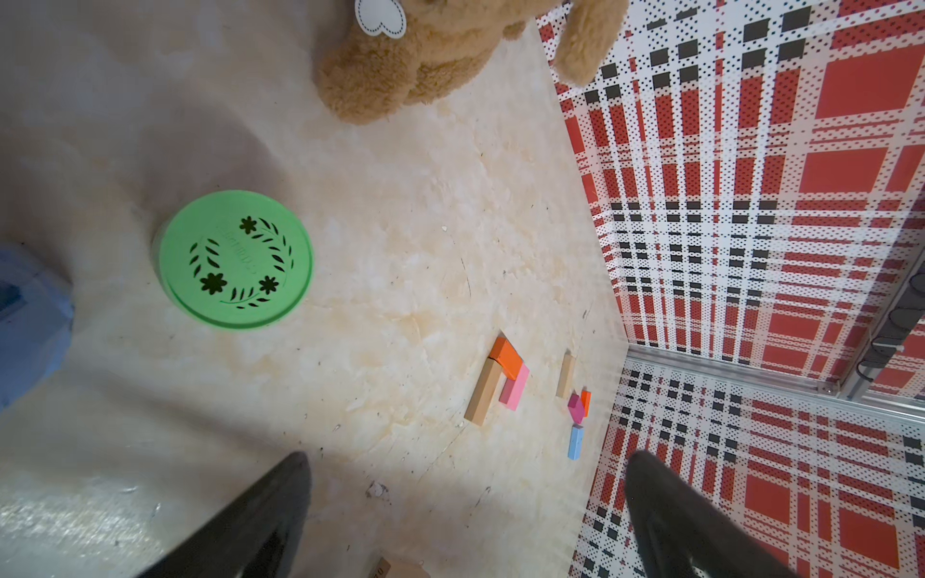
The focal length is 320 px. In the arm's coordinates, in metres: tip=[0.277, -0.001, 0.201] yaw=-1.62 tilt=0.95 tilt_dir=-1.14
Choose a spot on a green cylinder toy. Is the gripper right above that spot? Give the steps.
Green cylinder toy: at (234, 260)
Where the gripper would land: (244, 353)
Gap right in the picture ≈ -0.018 m
Gap up in the picture ≈ 0.058 m
Picture right, in the arm's axes = (cos(yaw), sin(yaw)) = (cos(-1.62), sin(-1.62)) = (-0.049, -0.999)
Picture up, in the arm's axes = (-sin(yaw), cos(yaw)) = (0.999, -0.049)
Move = gap right * picture right + gap up * picture up = -0.018 * (-0.049, -0.999) + 0.058 * (0.999, -0.049) = (0.059, 0.015) m
Target = tip + move = (0.277, -0.001) + (0.059, 0.015) = (0.336, 0.014) m
Distance to move = sqrt(0.059^2 + 0.015^2) = 0.061 m
Lined up (within 0.02 m)? 0.061 >= 0.02, so no
